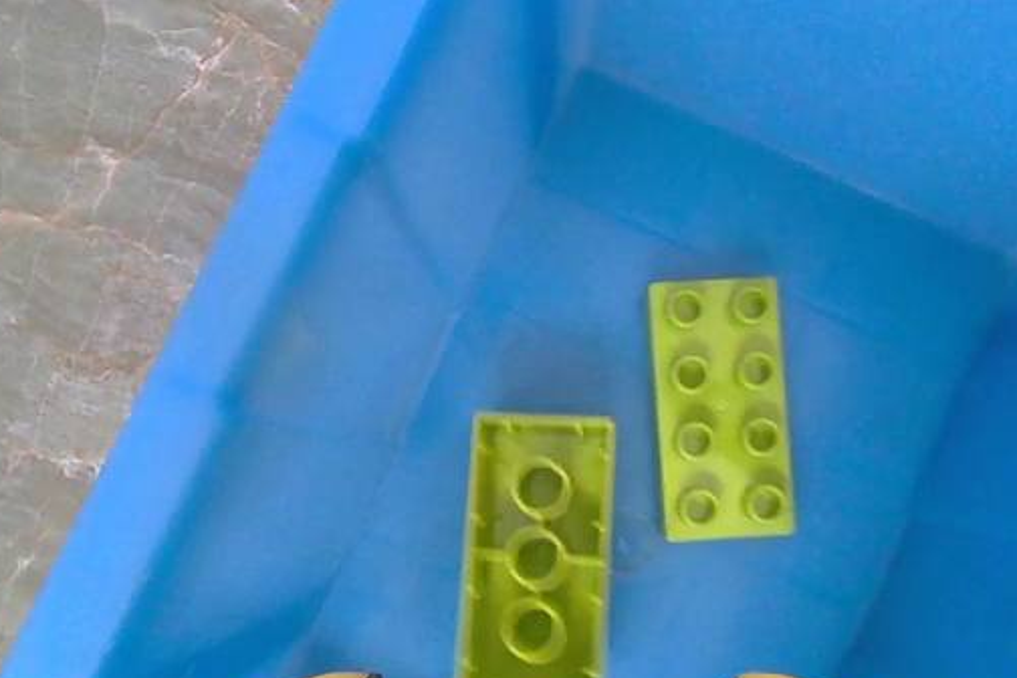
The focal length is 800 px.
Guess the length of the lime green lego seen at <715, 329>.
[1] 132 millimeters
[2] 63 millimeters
[2]
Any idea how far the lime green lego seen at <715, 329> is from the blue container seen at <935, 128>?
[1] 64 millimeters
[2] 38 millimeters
[1]
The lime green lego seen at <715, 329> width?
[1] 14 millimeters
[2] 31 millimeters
[2]
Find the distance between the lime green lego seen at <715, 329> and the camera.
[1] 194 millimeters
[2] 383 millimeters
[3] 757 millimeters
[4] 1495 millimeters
[1]
